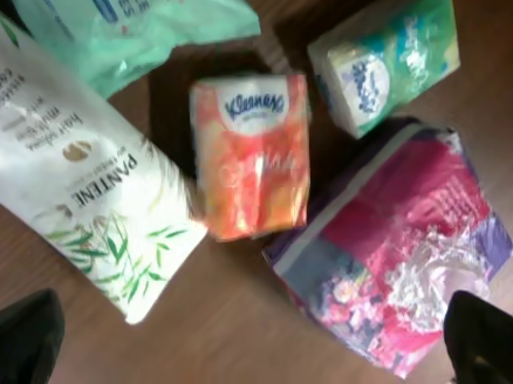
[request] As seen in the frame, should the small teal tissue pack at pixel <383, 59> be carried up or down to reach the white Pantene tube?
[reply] Down
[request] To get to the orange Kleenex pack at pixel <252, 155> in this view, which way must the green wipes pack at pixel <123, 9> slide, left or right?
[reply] Right
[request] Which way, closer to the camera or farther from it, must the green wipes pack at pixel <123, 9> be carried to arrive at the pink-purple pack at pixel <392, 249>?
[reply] Farther
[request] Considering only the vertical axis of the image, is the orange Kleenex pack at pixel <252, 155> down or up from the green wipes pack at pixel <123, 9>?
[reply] Down
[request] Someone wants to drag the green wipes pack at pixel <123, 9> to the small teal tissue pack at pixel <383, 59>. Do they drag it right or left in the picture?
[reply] Right
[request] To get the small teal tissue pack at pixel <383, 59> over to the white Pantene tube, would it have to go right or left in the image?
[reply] Left
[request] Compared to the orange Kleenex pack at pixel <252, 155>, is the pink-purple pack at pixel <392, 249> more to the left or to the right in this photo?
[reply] Right
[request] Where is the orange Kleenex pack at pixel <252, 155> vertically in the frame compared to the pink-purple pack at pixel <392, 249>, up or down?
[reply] Up
